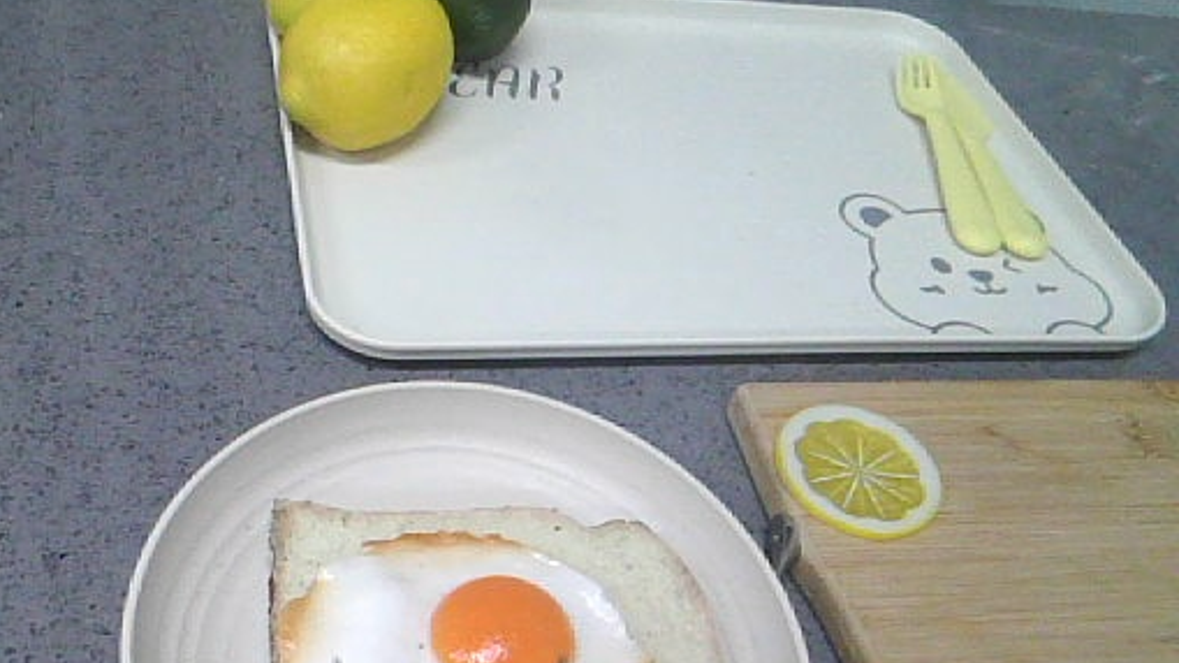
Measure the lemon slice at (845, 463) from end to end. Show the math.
Actual span ≈ 5.8 cm
Edges: (780, 431), (936, 509)
Span in the image = sqrt((936 - 780)^2 + (509 - 431)^2) = 174 px
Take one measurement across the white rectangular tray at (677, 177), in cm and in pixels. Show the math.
Actual span ≈ 37.5 cm
Edges: (291, 176), (1057, 167)
Span in the image = sqrt((1057 - 291)^2 + (176 - 167)^2) = 766 px
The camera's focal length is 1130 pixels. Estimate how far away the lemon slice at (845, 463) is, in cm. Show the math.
Depth = focal length * actual span / span in the image = 1130 * 5.8 / 174 = 37.7 cm
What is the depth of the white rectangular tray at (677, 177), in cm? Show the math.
Depth = focal length * actual span / span in the image = 1130 * 37.5 / 766 = 55.3 cm
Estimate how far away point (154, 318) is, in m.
0.424
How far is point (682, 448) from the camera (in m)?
0.423
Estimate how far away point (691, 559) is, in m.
0.369
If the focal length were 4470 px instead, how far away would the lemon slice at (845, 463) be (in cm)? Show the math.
Depth = focal length * actual span / span in the image = 4470 * 5.8 / 174 = 149.0 cm
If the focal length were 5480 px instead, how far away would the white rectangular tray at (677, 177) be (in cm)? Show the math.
Depth = focal length * actual span / span in the image = 5480 * 37.5 / 766 = 268.3 cm
